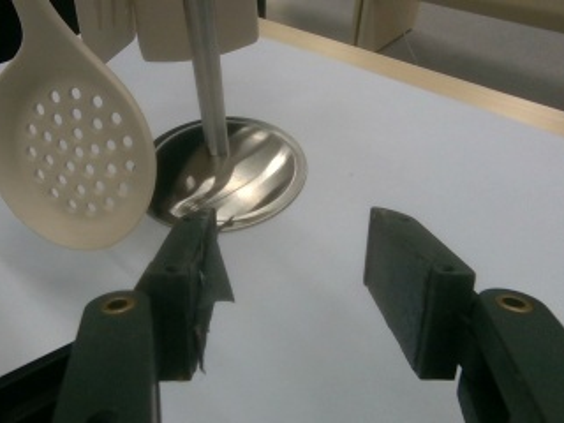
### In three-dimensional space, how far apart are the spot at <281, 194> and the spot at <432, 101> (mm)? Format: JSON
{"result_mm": 209}

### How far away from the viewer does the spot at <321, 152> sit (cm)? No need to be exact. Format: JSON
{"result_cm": 34}

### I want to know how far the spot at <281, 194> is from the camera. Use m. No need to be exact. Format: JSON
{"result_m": 0.30}

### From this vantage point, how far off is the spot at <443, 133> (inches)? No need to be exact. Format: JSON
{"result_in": 14}

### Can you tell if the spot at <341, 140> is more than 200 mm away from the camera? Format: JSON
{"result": true}

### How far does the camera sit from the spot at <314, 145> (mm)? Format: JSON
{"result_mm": 345}

